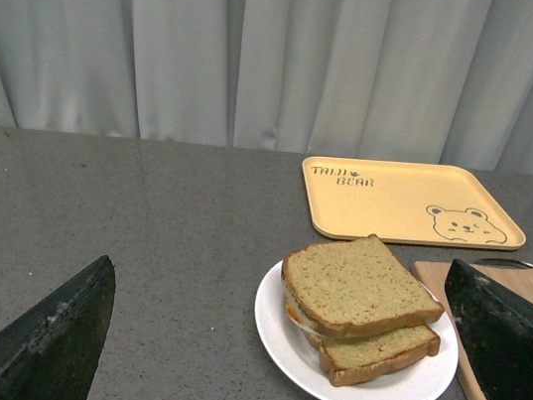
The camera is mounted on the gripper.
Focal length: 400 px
| the plate at pixel x=403, y=391 separation from fingertips | 31.3 cm |
